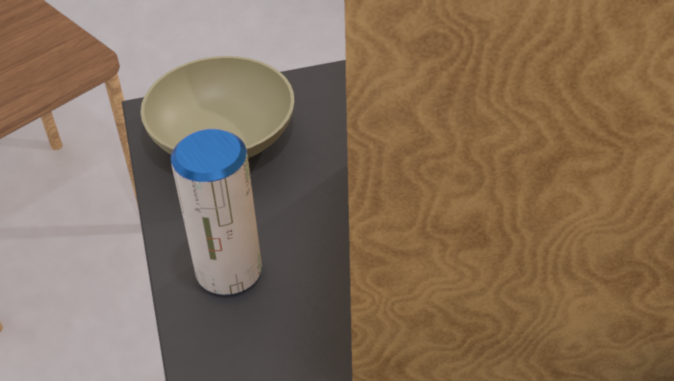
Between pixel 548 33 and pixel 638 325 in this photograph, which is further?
pixel 638 325

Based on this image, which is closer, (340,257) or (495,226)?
(495,226)

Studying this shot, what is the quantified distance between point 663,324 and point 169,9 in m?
2.201

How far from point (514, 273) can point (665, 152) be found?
123mm

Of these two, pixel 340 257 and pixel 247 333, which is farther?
pixel 340 257

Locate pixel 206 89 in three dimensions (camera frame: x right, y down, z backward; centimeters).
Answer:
(-12.6, -9.8, -86.4)

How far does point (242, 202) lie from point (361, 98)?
0.210 m

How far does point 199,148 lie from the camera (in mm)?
627

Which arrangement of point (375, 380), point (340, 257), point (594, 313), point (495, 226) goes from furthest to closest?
point (340, 257) > point (375, 380) > point (594, 313) > point (495, 226)

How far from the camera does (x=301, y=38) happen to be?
2.454 metres

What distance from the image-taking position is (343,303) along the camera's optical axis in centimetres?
69.7

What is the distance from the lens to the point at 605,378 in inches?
24.19

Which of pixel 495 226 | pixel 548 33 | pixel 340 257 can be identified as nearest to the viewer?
pixel 548 33

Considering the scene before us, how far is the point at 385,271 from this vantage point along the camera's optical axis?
0.552 m

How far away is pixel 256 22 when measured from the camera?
2512 millimetres

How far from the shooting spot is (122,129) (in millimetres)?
1752

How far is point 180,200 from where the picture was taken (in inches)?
25.30

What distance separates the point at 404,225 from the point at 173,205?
0.312 meters

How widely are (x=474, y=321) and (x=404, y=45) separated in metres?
0.224

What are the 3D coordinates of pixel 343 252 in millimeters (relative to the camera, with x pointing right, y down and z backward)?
(6, 51, -733)

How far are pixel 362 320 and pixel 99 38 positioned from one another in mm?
2066

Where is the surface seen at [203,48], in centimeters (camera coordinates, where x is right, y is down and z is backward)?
(-36.3, -38.5, -243.3)

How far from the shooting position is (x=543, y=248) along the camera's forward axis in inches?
20.66
